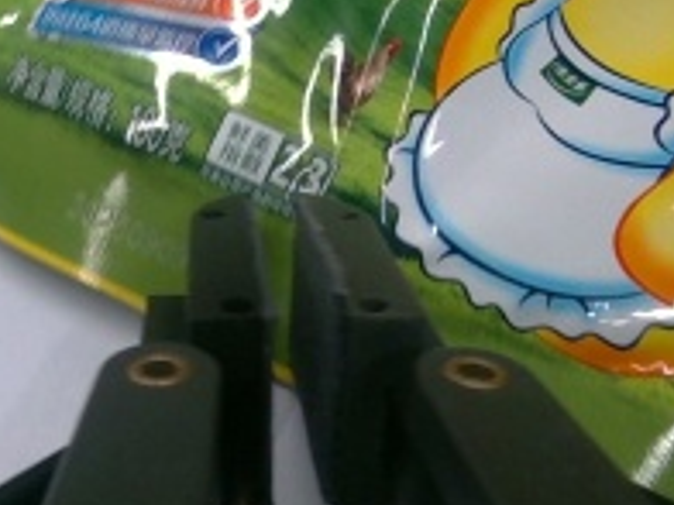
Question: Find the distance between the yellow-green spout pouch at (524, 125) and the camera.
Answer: The camera is 11.7 cm from the yellow-green spout pouch at (524, 125).

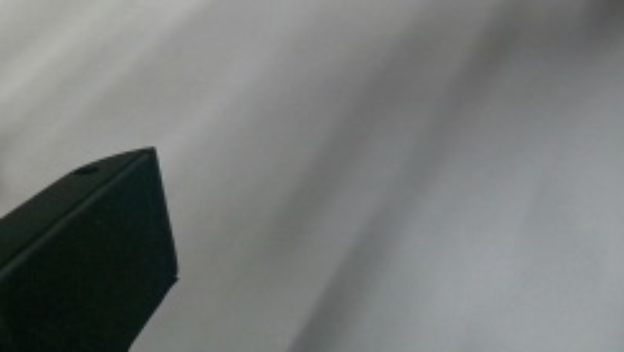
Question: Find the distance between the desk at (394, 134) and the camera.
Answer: The camera is 16.6 cm from the desk at (394, 134).

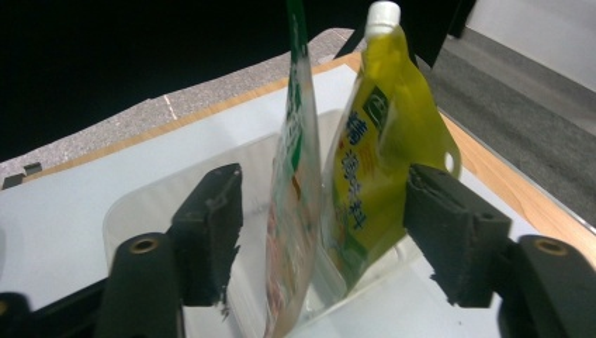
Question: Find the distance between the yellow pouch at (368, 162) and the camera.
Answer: The camera is 19.4 cm from the yellow pouch at (368, 162).

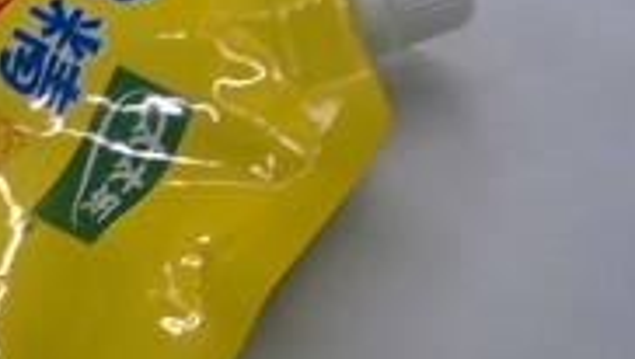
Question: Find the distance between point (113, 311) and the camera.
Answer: The camera is 12.7 cm from point (113, 311).

